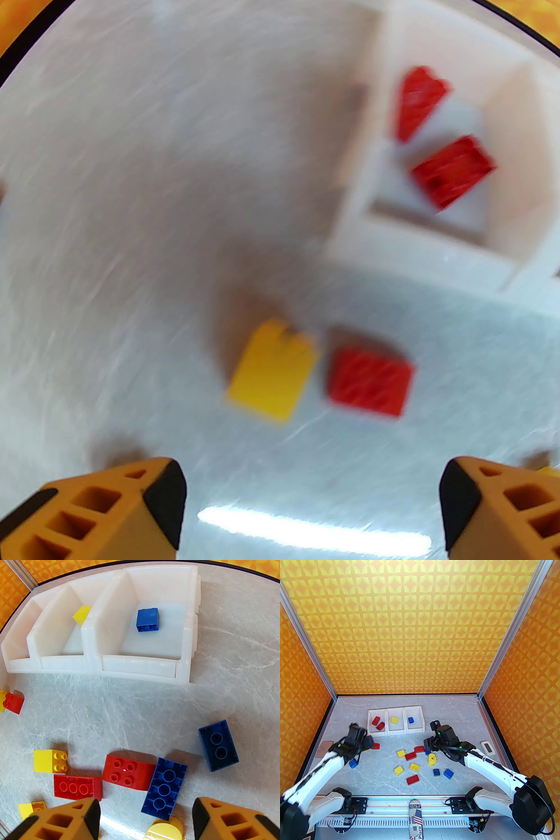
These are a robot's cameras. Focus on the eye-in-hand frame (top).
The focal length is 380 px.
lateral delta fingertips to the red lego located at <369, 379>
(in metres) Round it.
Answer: 0.04 metres to the right
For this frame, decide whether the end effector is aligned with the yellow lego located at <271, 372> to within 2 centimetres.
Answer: no
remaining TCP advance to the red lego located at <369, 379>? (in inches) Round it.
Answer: 3 inches
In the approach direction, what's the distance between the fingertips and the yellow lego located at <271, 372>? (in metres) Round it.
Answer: 0.07 metres
